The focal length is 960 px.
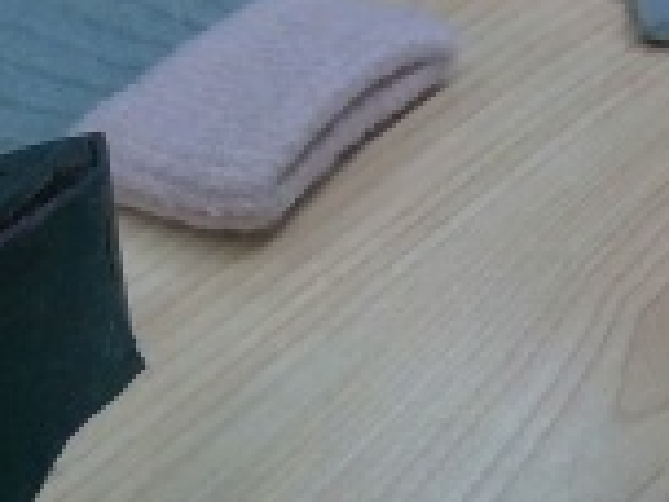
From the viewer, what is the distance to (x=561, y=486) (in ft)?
0.48

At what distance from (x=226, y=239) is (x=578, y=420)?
3.14 inches

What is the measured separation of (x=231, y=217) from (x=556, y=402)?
2.85 inches

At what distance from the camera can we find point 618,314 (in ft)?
0.55

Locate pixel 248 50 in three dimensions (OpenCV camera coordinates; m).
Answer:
(-0.019, -0.045, 0.218)

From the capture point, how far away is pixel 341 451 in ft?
0.51

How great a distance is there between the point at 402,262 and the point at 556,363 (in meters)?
0.04

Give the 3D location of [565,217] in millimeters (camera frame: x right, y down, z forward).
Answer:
(47, -7, 190)

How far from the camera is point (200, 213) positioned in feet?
0.63

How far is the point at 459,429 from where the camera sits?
0.15 meters

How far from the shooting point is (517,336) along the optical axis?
168 millimetres

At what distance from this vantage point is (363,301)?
7.04 inches

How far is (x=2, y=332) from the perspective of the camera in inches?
3.11

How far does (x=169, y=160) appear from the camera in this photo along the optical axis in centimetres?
19.6

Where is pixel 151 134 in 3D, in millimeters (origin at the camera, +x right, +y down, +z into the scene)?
(-36, -24, 201)

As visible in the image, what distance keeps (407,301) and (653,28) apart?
0.11m
